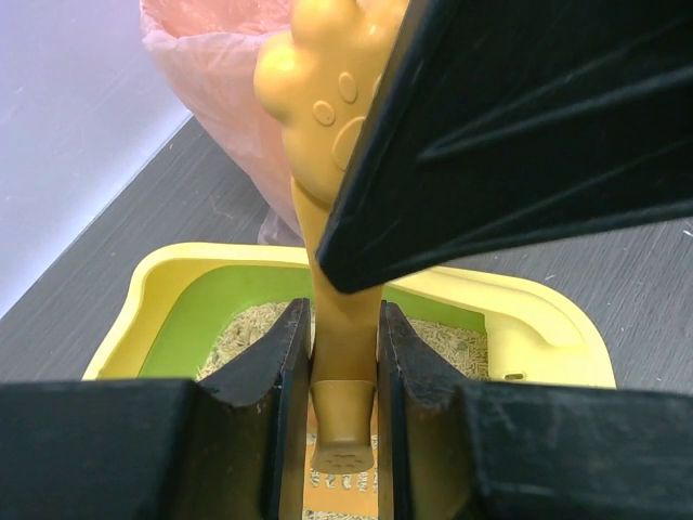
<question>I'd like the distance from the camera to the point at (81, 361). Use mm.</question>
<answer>The point at (81, 361) sits about 473 mm away.</answer>
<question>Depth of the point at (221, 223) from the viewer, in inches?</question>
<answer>That's 20.2 in.</answer>
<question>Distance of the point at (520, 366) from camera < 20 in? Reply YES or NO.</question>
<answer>YES</answer>
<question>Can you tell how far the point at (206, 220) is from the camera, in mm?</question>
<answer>Roughly 521 mm from the viewpoint.</answer>
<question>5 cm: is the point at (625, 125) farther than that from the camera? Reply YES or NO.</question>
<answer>YES</answer>
